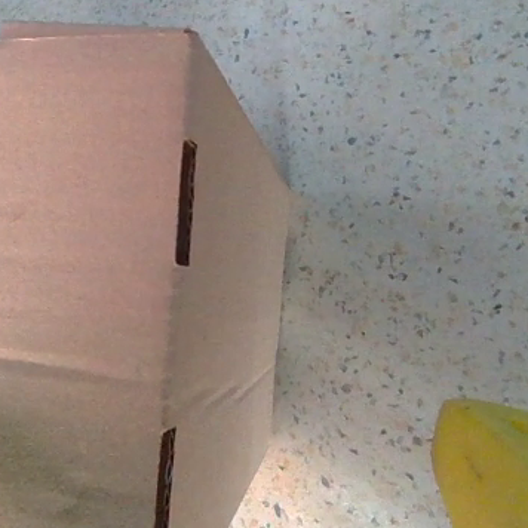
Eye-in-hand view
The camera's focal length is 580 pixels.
State whether the cardboard at pixel 109,367 appears left or right of the gripper. Use a full sentence.
Answer: The cardboard at pixel 109,367 is positioned to the gripper's left.
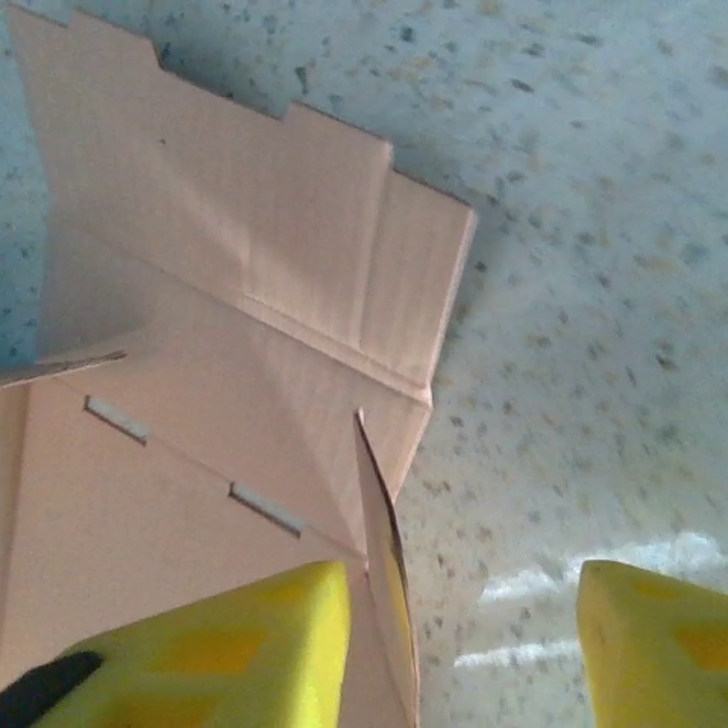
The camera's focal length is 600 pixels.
State whether the cardboard at pixel 272,276 appears left or right of the gripper. Use a full sentence.
Answer: The cardboard at pixel 272,276 is positioned to the gripper's left.
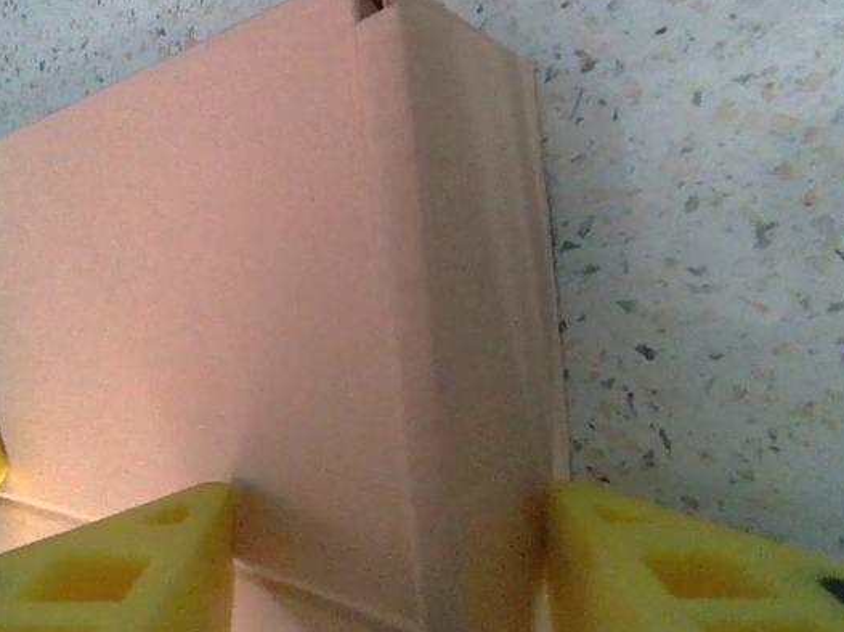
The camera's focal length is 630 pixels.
State whether the cardboard at pixel 259,267 appears left or right of the gripper. Use a full sentence.
Answer: The cardboard at pixel 259,267 is positioned to the gripper's left.
